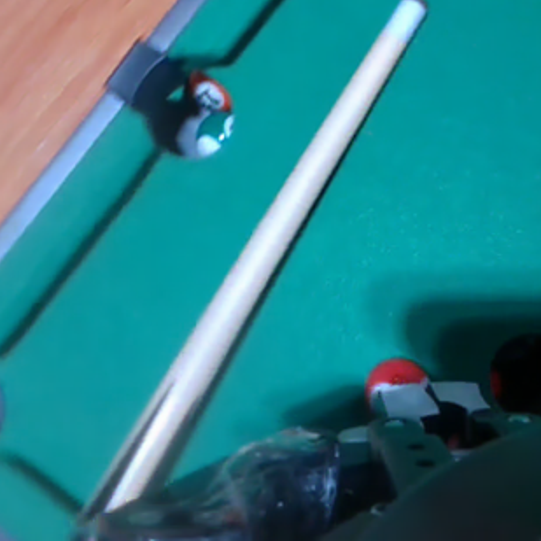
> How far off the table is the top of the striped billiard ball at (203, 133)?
4.2 centimetres.
